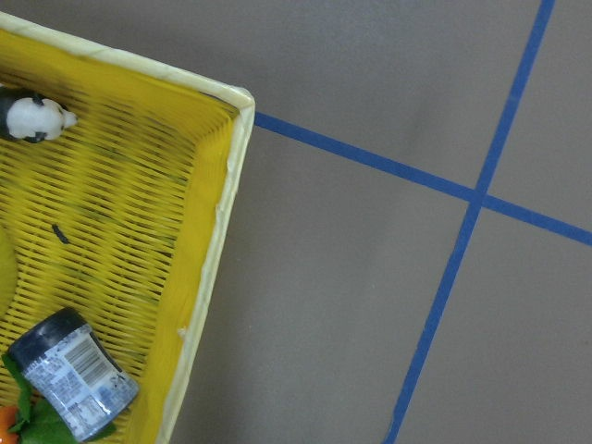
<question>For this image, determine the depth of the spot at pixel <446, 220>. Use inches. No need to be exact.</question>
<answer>13</answer>
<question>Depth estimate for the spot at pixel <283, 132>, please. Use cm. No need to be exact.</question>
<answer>32</answer>
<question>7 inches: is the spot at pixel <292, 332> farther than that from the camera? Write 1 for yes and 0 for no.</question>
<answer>1</answer>
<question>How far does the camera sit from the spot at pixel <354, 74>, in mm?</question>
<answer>320</answer>
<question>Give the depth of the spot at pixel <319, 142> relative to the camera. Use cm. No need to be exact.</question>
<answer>32</answer>
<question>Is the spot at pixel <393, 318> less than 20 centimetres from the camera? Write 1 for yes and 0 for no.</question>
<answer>0</answer>
